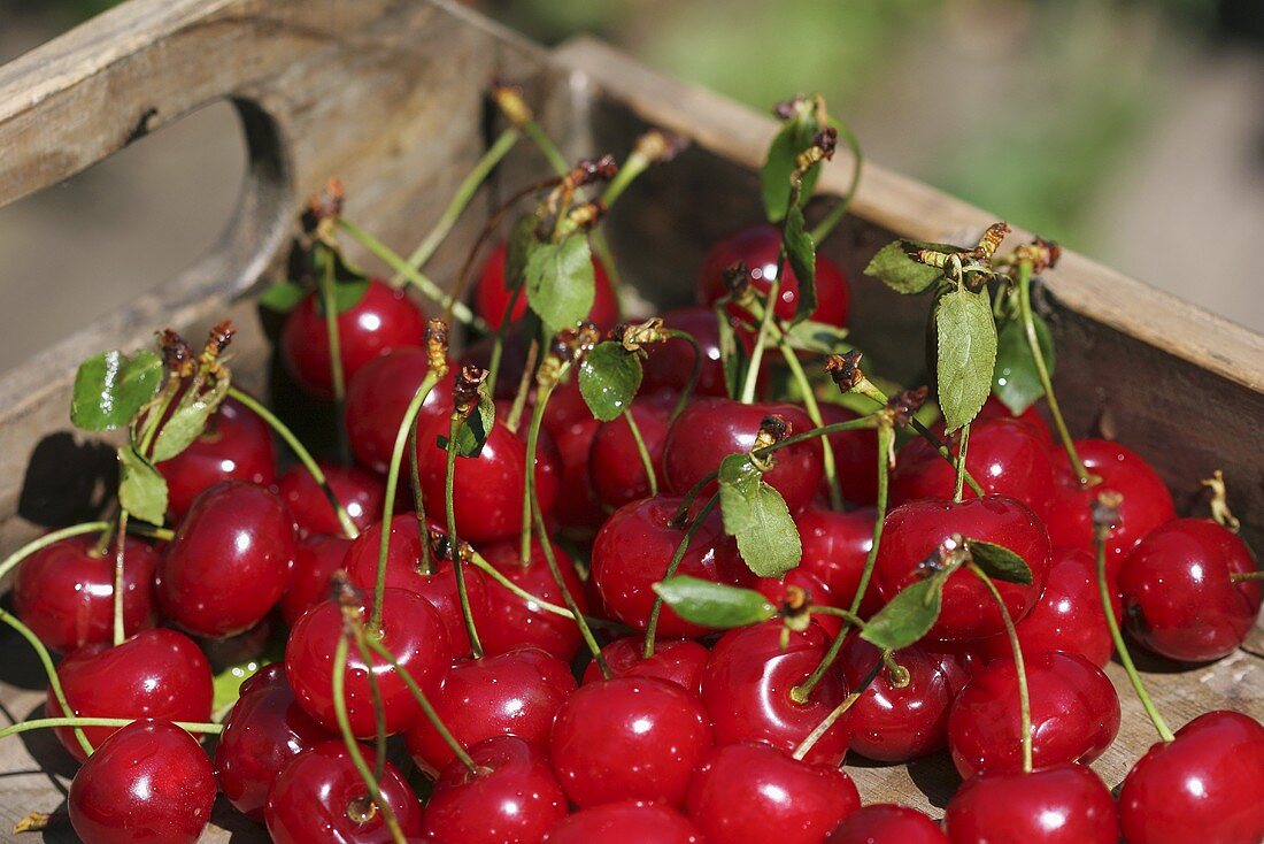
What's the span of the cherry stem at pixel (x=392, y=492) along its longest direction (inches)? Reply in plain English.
The actual length of the cherry stem at pixel (x=392, y=492) is close to 1.4 inches.

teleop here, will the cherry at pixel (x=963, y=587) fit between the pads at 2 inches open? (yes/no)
Yes

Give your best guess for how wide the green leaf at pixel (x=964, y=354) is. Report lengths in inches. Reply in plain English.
Width-wise, the green leaf at pixel (x=964, y=354) comes in at 0.3 inches.

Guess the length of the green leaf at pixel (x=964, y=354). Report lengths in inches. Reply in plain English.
Tip to tip, the green leaf at pixel (x=964, y=354) measures about 0.7 inches.

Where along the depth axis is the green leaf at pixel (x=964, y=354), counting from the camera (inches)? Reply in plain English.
Judging by eye, the green leaf at pixel (x=964, y=354) is 11.3 inches from the camera.

